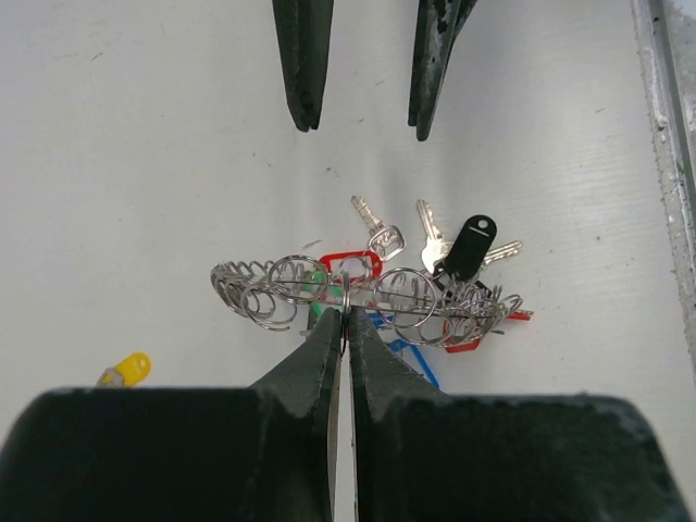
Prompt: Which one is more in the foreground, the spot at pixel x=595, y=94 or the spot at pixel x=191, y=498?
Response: spot at pixel x=191, y=498

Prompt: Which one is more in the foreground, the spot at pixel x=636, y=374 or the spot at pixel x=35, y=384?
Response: spot at pixel x=636, y=374

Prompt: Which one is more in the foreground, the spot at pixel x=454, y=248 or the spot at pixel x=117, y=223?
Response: spot at pixel x=454, y=248

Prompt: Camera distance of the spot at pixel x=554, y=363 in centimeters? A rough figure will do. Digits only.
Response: 27

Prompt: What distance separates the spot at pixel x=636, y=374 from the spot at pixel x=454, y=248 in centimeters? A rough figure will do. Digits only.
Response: 14

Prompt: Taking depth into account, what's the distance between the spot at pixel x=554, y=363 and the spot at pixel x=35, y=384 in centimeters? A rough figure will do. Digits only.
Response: 43

